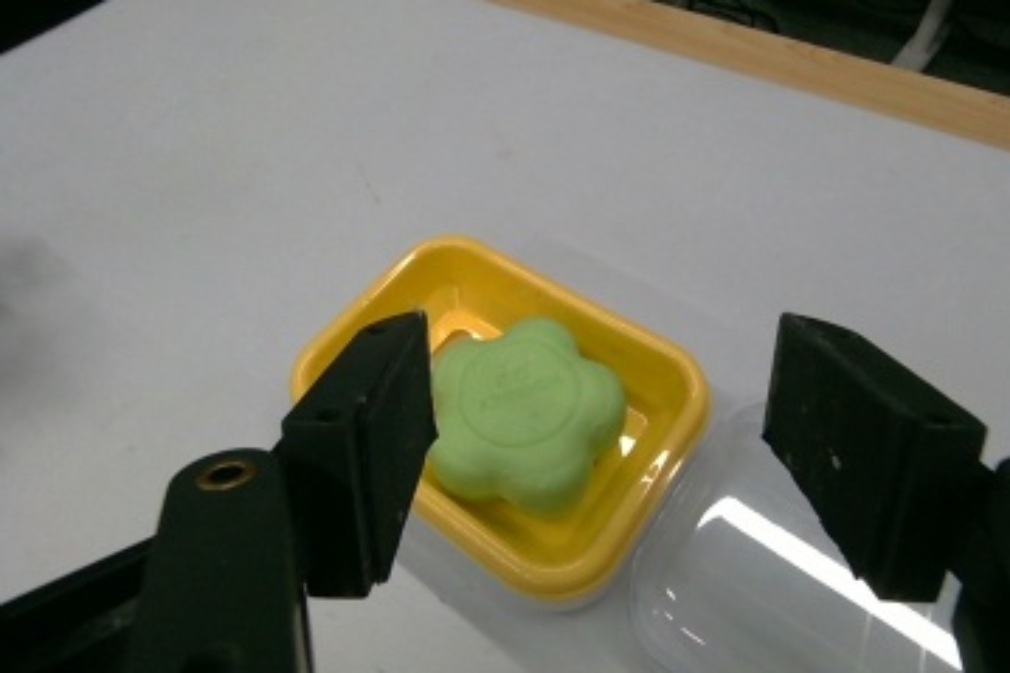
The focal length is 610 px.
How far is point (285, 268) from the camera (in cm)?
28.8
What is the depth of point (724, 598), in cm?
19.3
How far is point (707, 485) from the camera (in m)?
0.21
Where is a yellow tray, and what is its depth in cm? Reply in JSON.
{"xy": [555, 556], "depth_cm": 18.7}
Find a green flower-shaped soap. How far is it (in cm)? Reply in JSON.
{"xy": [530, 401], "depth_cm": 18.7}
